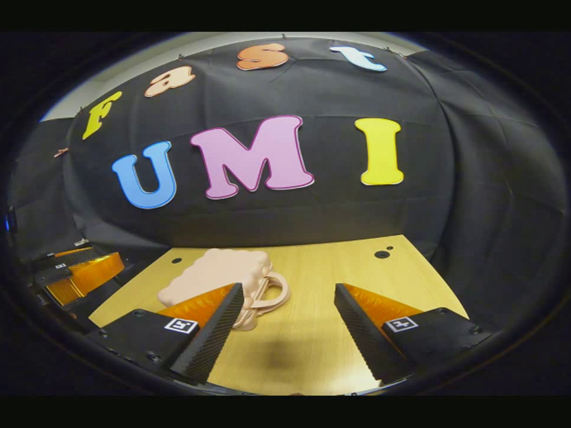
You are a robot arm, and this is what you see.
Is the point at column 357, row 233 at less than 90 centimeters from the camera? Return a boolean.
True

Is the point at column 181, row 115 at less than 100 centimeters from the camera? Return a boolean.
True

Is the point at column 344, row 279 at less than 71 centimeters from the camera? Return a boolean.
True

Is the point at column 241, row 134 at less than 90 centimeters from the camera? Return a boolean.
True

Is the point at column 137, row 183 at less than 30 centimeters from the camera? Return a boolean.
False

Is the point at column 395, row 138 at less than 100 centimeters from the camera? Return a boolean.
True

